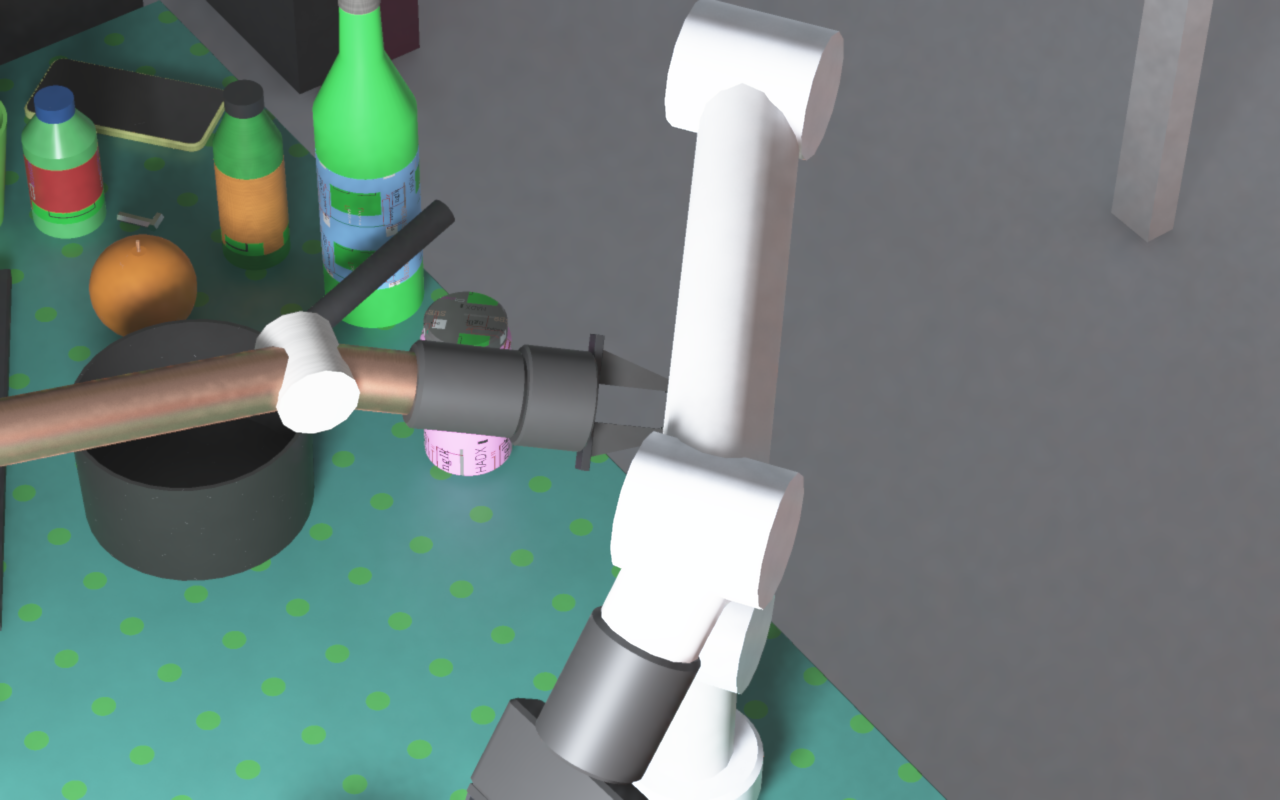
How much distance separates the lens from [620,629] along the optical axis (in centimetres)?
173.8

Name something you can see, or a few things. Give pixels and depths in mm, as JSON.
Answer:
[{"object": "pot", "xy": [217, 452], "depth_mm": 2438}, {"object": "bottle", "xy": [250, 181], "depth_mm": 2516}]

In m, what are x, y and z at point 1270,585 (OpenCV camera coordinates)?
(0.678, 0.199, 3.595)

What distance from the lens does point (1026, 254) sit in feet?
12.985

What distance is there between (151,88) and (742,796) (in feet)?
2.850

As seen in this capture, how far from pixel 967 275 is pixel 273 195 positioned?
154.4cm

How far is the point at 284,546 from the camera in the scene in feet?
7.798

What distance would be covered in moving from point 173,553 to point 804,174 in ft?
6.022

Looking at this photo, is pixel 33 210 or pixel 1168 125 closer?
pixel 33 210

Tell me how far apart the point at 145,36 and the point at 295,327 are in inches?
26.15

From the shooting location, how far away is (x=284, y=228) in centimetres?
257.1

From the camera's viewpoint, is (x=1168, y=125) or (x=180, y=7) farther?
(x=180, y=7)

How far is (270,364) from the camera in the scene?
217.0 centimetres

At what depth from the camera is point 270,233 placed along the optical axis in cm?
255.9

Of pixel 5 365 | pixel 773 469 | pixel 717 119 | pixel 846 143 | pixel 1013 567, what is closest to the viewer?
pixel 773 469

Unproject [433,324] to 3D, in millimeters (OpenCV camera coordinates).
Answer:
(-145, -53, 2351)

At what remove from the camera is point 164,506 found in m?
2.298

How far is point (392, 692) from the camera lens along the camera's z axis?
7.503ft
